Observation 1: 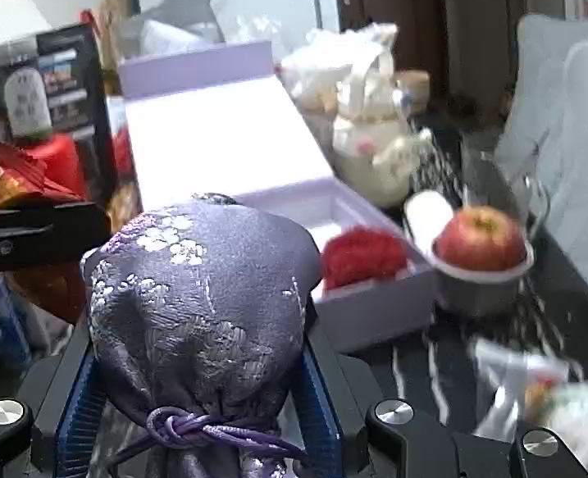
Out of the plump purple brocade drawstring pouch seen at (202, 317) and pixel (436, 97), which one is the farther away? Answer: pixel (436, 97)
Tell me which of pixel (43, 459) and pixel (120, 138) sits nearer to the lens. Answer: pixel (43, 459)
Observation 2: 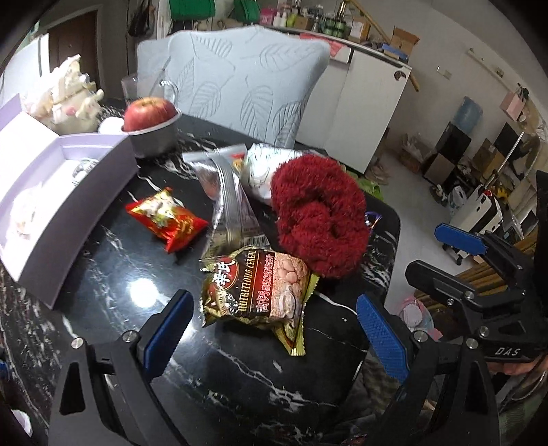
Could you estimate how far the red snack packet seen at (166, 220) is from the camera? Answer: 168 mm
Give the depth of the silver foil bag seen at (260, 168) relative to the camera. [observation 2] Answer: 212 mm
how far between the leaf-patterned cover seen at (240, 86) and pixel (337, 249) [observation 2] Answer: 452 mm
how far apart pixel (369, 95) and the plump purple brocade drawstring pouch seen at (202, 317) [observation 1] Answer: 524 mm
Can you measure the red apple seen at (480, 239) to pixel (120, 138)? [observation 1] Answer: 523 mm
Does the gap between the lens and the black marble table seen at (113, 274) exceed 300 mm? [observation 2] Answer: no
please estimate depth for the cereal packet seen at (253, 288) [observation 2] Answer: 132 mm
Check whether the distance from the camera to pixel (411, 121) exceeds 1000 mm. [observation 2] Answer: yes
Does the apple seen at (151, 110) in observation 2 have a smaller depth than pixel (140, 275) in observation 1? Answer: no
